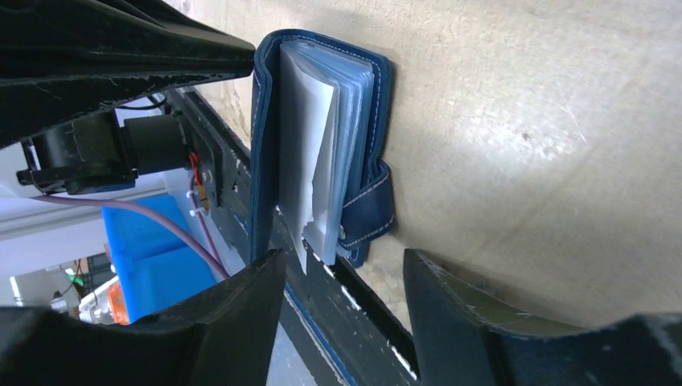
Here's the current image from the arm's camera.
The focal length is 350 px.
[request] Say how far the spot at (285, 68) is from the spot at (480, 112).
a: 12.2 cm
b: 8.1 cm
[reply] b
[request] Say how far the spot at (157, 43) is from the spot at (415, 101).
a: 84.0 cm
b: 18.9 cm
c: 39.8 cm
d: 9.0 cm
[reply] d
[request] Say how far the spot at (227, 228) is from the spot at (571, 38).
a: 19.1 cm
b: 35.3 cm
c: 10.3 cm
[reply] b
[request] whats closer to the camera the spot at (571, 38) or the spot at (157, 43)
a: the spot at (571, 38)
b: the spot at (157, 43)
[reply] a
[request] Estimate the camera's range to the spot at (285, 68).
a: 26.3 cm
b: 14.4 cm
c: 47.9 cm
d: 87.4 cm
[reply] b
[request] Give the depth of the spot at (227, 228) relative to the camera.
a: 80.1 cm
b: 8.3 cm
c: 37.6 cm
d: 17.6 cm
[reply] c
